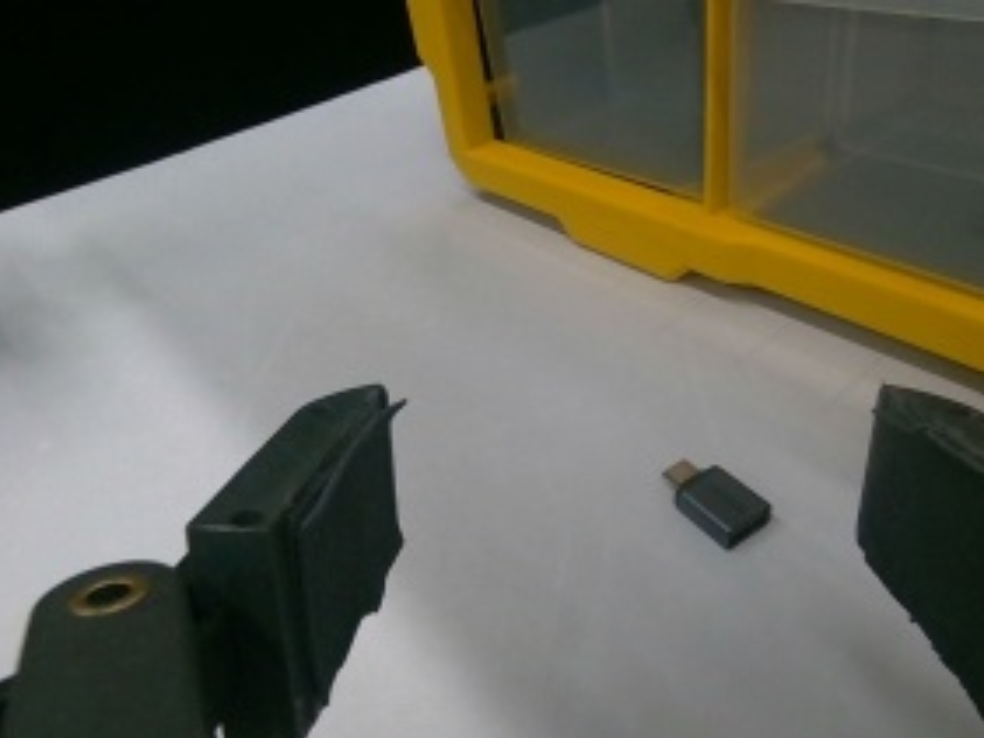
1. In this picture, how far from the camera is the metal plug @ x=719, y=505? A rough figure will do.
Depth: 18 cm.
